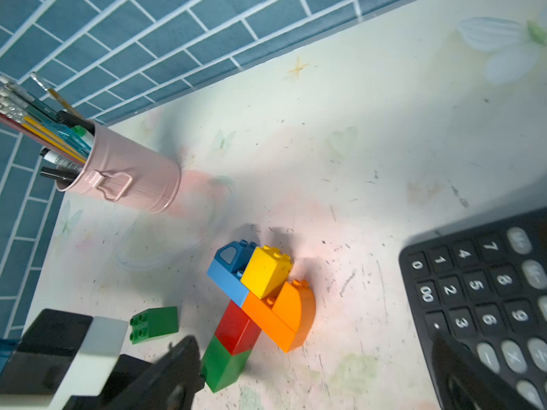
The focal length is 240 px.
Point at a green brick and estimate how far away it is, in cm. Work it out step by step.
Pixel: (156, 322)
Edge pixels: (149, 309), (156, 336)
Span in the image = sqrt((156 - 149)^2 + (336 - 309)^2) = 28 px
Actual span: about 3.3 cm
Distance = focal length * actual span / span in the image = 240 * 3.3 / 28 = 28.3 cm
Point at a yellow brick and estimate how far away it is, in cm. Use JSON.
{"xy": [269, 266], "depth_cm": 23.9}
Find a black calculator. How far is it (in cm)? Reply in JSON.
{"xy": [527, 284], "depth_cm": 16.1}
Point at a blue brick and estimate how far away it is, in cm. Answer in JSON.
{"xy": [228, 40], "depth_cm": 37.7}
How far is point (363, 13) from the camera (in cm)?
32.6
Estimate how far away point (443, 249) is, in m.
0.192
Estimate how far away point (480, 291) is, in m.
0.173
